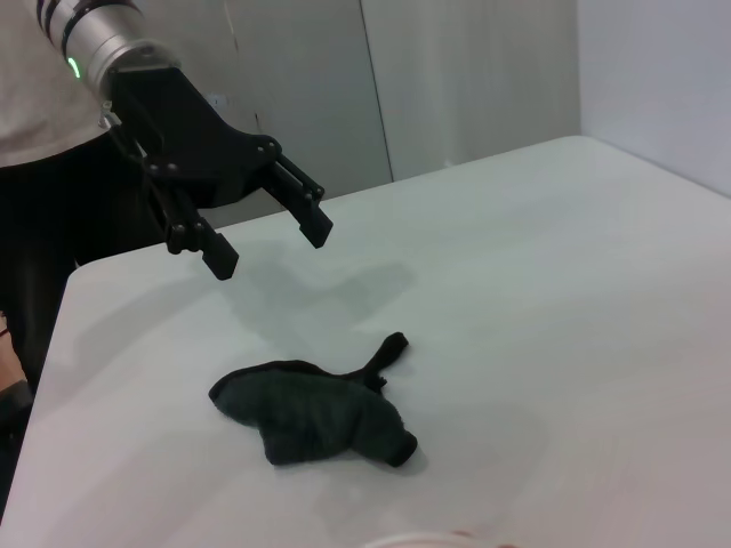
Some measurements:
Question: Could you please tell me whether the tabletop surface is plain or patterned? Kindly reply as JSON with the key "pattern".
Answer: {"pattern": "plain"}

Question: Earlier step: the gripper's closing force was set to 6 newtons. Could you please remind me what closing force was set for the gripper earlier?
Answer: The gripper's closing force was set to 6 newtons.

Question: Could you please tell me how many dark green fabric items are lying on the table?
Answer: Just one.

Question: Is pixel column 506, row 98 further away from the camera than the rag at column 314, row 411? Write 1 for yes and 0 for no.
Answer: 1

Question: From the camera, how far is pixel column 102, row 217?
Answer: 1.253 meters

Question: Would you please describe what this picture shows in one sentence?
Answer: A black two-fingered robot gripper is held above a white table on which a crumpled dark green cloth-like item with black edging is lying.

